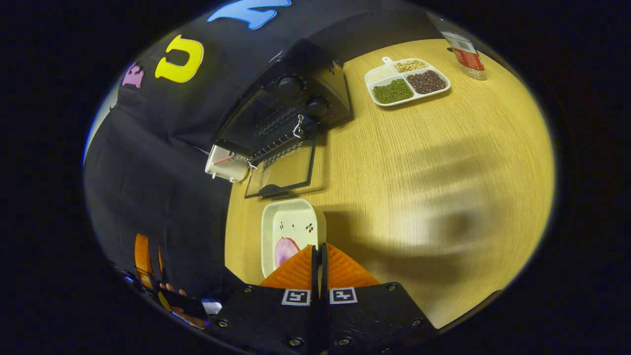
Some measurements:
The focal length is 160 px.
Operator: What's the 3D distance the surface at column 260, row 214 to the wooden counter seen at column 419, row 187?
A: 37.4 cm
B: 81.5 cm
Robot: A
Operator: From this vantage point, how far off is the wooden counter seen at column 419, row 187?
A: 16.5 cm
B: 26.8 cm
Robot: A
Operator: Along the viewing direction, how far away is the black electric oven seen at column 296, row 106?
A: 24.2 cm
B: 13.9 cm
C: 41.9 cm
Robot: A
Operator: Could you estimate how far the surface at column 419, row 278 is from the camera?
A: 17.7 cm
B: 12.1 cm
Robot: B
Operator: From the camera, how far is the surface at column 347, row 149?
A: 26.6 cm
B: 37.4 cm
Robot: A
Operator: How far does the surface at column 389, row 171 lie from the point of view of this shot?
A: 9.9 cm
B: 14.1 cm
C: 20.0 cm
Robot: C
Operator: Tell me the distance from the camera to the surface at column 260, row 214.
A: 70.7 cm
B: 39.7 cm
C: 22.2 cm
Robot: B
Operator: What's the z-distance of the surface at column 429, row 152 from the camera?
A: 11.5 cm
B: 8.1 cm
C: 23.3 cm
D: 16.4 cm
Robot: D
